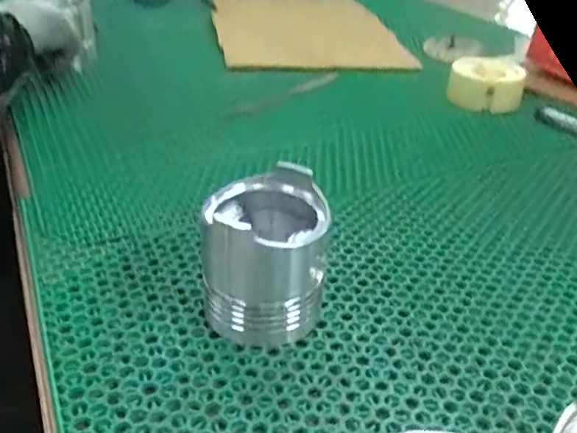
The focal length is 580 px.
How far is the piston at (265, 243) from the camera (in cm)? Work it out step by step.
Endpoints: (278, 161), (278, 346)
True size ≈ 13.0 cm
Apparent size = 346 - 161 = 185 px
Distance from the camera = focal length × true size / apparent size = 580 × 13.0 / 185 = 40.8 cm
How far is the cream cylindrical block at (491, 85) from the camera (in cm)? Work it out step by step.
Endpoints: (447, 85), (524, 85)
True size ≈ 10.5 cm
Apparent size = 524 - 447 = 77 px
Distance from the camera = focal length × true size / apparent size = 580 × 10.5 / 77 = 79.1 cm
